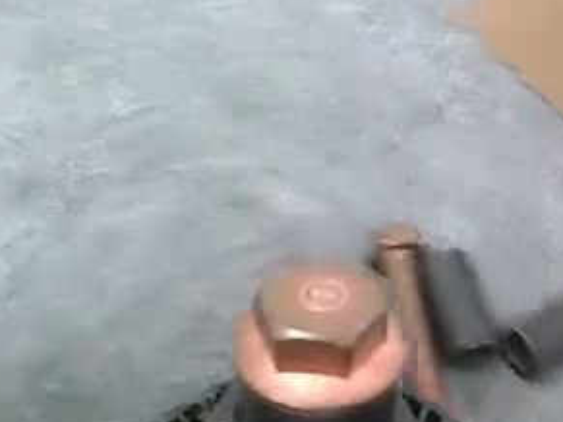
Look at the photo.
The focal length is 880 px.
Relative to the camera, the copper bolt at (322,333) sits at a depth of 11cm.
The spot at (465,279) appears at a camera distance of 27cm.
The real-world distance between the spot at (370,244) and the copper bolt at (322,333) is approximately 18cm.
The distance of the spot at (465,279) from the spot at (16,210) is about 14cm.
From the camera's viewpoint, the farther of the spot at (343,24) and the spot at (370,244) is the spot at (343,24).
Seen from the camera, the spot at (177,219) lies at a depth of 28cm.
